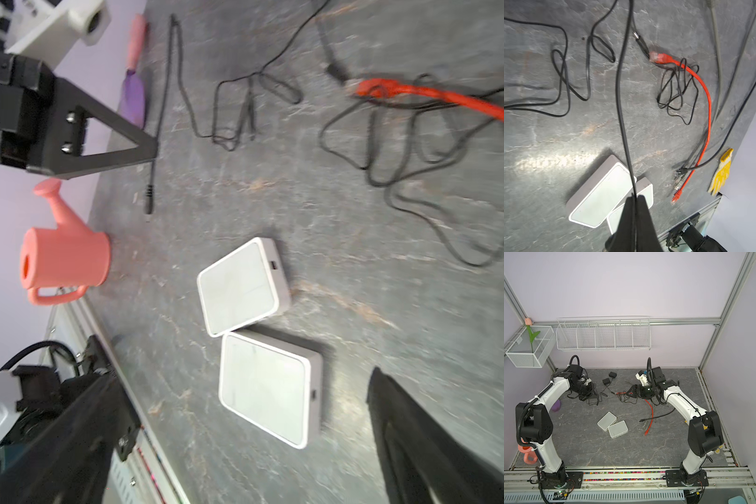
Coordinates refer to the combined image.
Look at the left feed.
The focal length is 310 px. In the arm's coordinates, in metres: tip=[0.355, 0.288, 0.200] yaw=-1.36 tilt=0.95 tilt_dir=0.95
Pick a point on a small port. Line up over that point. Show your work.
Small port: pixel (273, 265)
Going straight down, the gripper lands at: (418, 322)
Error right in the image ≈ -0.121 m
Error up in the image ≈ 0.041 m
Image right, in the arm's axes = (cos(yaw), sin(yaw)) = (cos(-1.36), sin(-1.36)) = (0.209, -0.978)
Image up, in the arm's axes = (-sin(yaw), cos(yaw)) = (0.978, 0.209)
Move = error right * image right + error up * image up = -0.121 * (0.209, -0.978) + 0.041 * (0.978, 0.209) = (0.015, 0.127) m
Goal = tip + move = (0.355, 0.288) + (0.015, 0.127) = (0.370, 0.415) m
Length of the move = sqrt(0.015^2 + 0.127^2) = 0.128 m
Already lined up (within 0.02 m)? 0.128 >= 0.02, so no
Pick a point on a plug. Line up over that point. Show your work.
Plug: pixel (148, 195)
Going straight down, the gripper lands at: (418, 322)
Error right in the image ≈ -0.375 m
Error up in the image ≈ 0.151 m
Image right, in the arm's axes = (cos(yaw), sin(yaw)) = (cos(-1.36), sin(-1.36)) = (0.209, -0.978)
Image up, in the arm's axes = (-sin(yaw), cos(yaw)) = (0.978, 0.209)
Move = error right * image right + error up * image up = -0.375 * (0.209, -0.978) + 0.151 * (0.978, 0.209) = (0.069, 0.398) m
Goal = tip + move = (0.355, 0.288) + (0.069, 0.398) = (0.424, 0.686) m
Length of the move = sqrt(0.069^2 + 0.398^2) = 0.404 m
Already lined up (within 0.02 m)? 0.404 >= 0.02, so no
